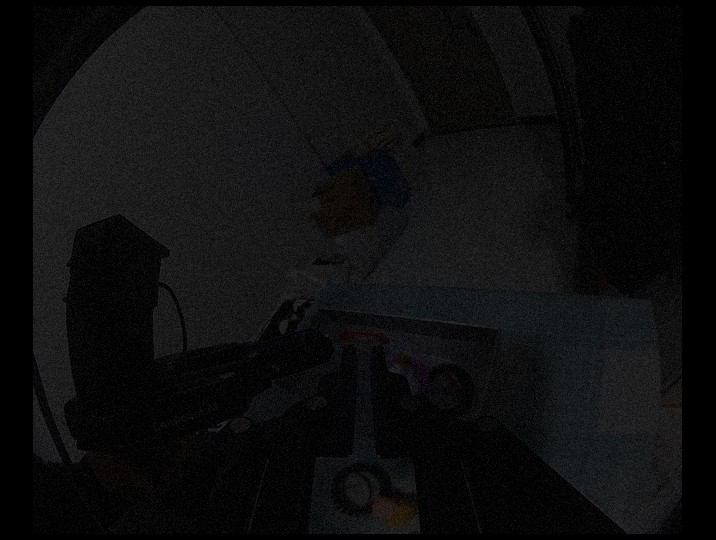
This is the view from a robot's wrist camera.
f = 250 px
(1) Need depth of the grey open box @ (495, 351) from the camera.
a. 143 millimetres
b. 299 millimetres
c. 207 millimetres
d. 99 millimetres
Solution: a. 143 millimetres
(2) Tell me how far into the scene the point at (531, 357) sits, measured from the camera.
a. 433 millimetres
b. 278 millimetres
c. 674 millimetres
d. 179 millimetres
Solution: d. 179 millimetres
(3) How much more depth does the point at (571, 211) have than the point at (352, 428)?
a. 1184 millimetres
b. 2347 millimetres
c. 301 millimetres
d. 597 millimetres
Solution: d. 597 millimetres
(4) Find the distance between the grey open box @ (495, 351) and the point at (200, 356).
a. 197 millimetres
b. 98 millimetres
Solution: a. 197 millimetres
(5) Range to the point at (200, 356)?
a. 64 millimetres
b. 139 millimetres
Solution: b. 139 millimetres
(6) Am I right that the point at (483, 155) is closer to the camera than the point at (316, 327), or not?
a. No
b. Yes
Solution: a. No
